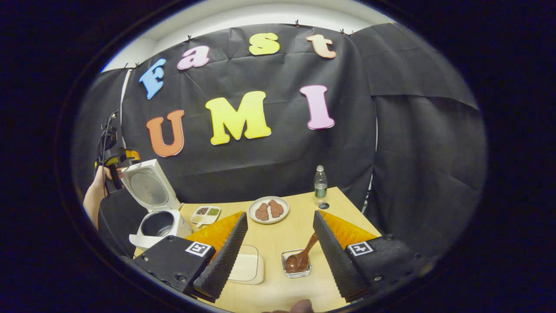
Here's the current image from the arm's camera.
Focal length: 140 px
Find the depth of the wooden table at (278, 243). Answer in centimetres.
43.2

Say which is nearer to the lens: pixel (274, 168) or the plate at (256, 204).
plate at (256, 204)

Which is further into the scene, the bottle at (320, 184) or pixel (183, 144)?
pixel (183, 144)

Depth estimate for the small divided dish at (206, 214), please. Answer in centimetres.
60.4

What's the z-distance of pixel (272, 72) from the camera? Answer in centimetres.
69.2

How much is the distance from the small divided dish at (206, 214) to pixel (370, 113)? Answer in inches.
49.5

